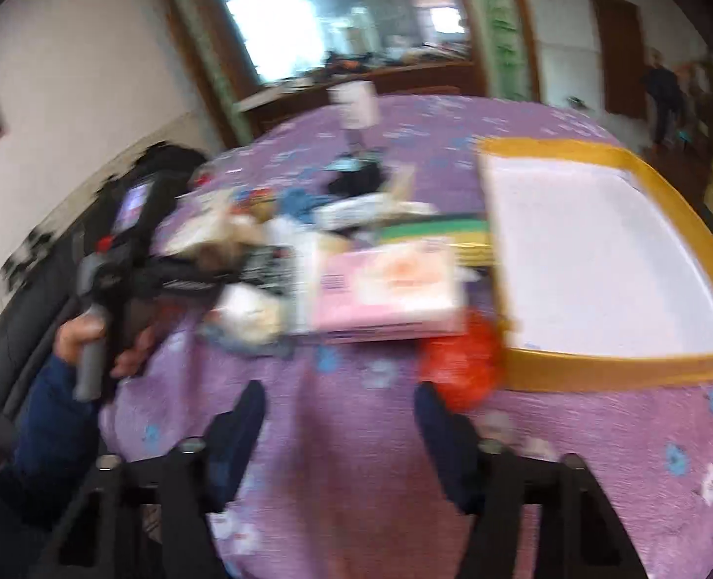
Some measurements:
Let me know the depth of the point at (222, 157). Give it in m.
about 0.490 m
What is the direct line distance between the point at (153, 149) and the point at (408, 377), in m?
about 1.810 m
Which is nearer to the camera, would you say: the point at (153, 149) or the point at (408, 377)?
the point at (408, 377)
